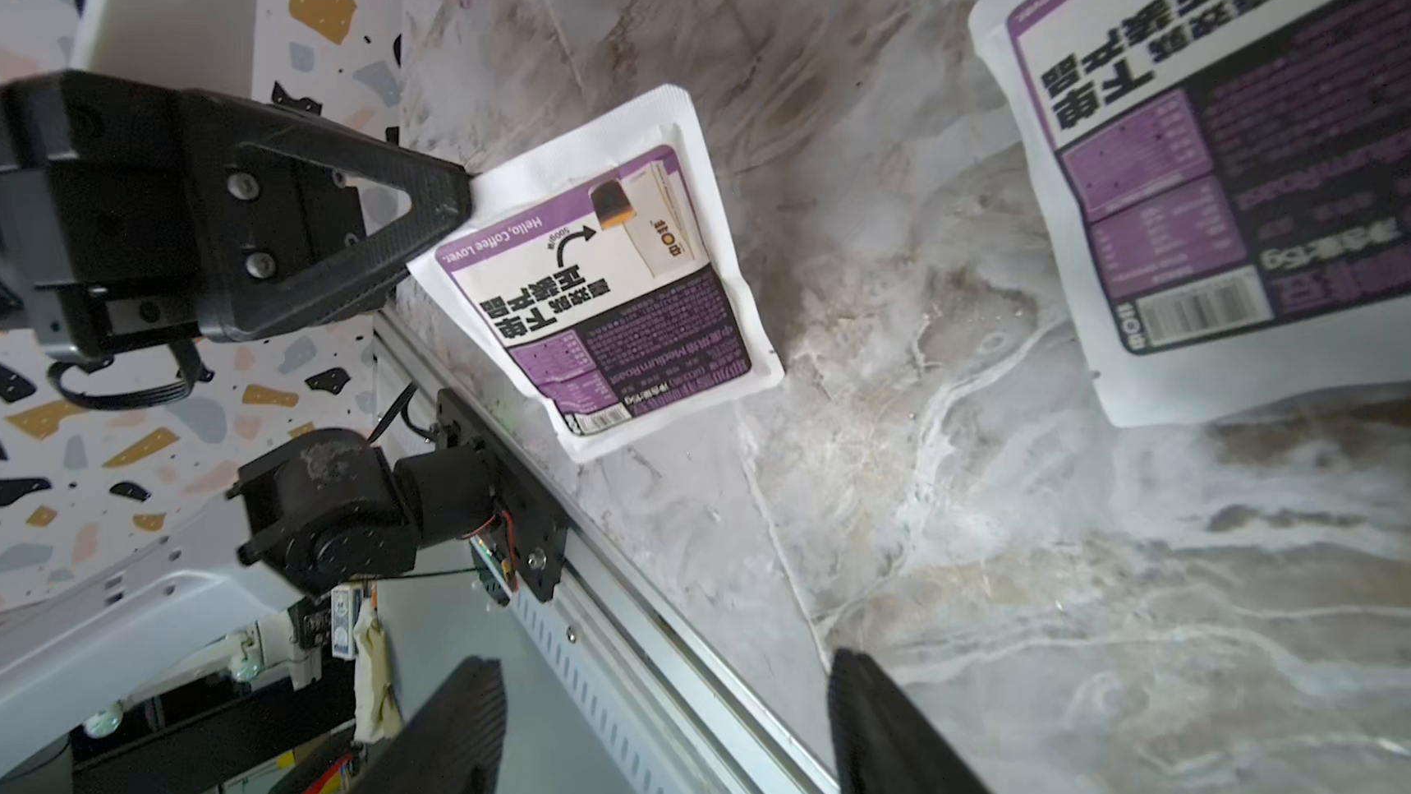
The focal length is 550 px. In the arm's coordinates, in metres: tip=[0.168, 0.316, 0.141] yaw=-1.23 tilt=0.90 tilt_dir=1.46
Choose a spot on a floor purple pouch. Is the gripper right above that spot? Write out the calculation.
Floor purple pouch: at (1257, 134)
Going straight down, the gripper lands at: (968, 504)
Offset right in the picture ≈ 0.057 m
Offset up in the picture ≈ 0.094 m
Picture right, in the arm's axes = (cos(yaw), sin(yaw)) = (cos(-1.23), sin(-1.23)) = (0.334, -0.942)
Picture up, in the arm's axes = (-sin(yaw), cos(yaw)) = (0.942, 0.334)
Move = offset right * picture right + offset up * picture up = 0.057 * (0.334, -0.942) + 0.094 * (0.942, 0.334) = (0.108, -0.022) m
Goal = tip + move = (0.168, 0.316) + (0.108, -0.022) = (0.276, 0.294) m
Distance to move = sqrt(0.108^2 + (-0.022)^2) = 0.110 m
Lined up (within 0.02 m)? 0.110 >= 0.02, so no
